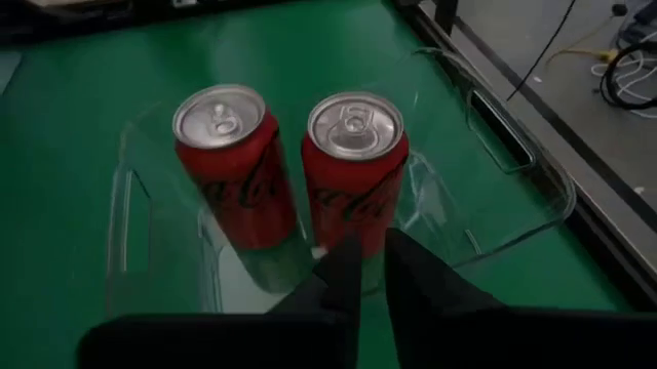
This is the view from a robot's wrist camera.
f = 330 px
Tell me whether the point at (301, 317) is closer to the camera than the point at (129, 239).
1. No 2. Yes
2. Yes
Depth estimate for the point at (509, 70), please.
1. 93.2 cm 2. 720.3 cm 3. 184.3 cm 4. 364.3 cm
3. 184.3 cm
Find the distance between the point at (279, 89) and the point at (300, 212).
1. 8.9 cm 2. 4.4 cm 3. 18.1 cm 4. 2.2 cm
3. 18.1 cm
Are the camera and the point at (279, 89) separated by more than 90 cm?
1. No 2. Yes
1. No
